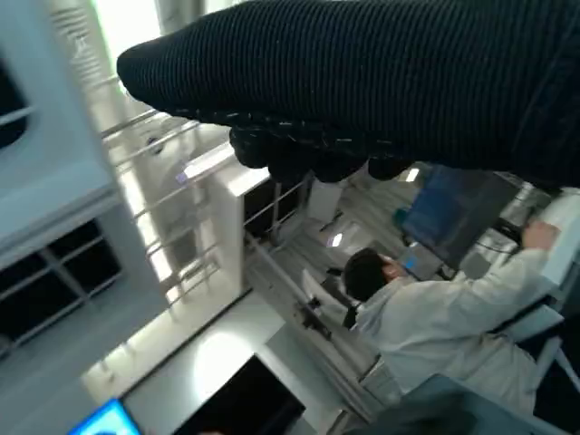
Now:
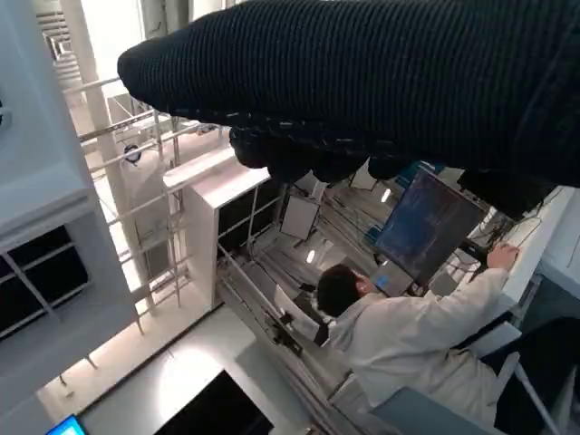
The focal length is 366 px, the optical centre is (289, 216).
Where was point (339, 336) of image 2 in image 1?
[367, 321]
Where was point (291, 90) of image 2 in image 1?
on the gripper
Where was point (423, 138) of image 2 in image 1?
on the gripper
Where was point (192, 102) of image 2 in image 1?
on the gripper
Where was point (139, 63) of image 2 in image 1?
on the gripper
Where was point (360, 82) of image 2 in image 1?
on the gripper
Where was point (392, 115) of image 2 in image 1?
on the gripper
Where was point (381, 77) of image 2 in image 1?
on the gripper
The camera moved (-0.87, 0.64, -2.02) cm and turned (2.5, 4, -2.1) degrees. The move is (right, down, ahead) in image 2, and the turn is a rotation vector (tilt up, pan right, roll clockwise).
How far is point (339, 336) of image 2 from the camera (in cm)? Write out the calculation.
In image 1: (367, 321)
Lens distortion: small
Corrected for the turn = (367, 321) rotated by (-2.5, -4, 2.1) degrees = (337, 339)
Shift in y = 339 - 336 = 3 px, too small to triangulate
Depth ≈ 122.7 cm
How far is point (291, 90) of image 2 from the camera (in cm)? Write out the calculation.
In image 1: it moves with the camera, so can't triangulate
Depth ≈ 7.0 cm
